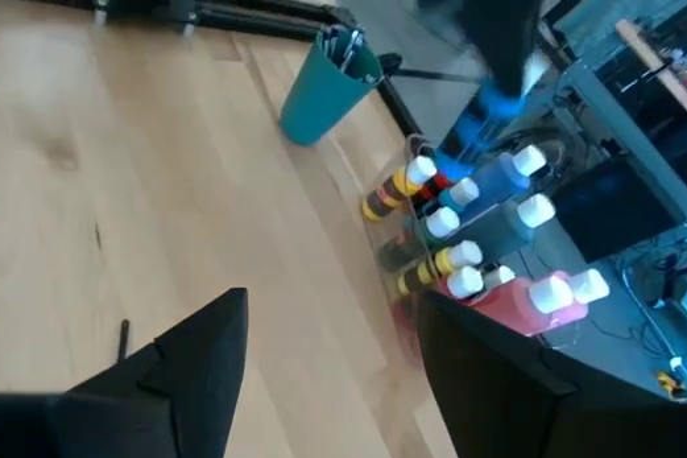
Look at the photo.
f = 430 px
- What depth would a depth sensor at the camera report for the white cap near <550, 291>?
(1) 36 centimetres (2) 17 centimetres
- 1
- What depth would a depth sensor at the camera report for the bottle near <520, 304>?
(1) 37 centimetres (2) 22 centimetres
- 1
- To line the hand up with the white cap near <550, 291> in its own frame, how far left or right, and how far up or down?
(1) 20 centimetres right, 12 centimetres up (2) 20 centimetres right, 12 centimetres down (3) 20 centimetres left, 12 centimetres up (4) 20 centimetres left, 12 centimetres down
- 2
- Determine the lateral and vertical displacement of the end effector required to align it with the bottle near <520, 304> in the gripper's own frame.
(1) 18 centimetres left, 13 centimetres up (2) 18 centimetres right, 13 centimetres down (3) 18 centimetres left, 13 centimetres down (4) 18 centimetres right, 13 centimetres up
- 2
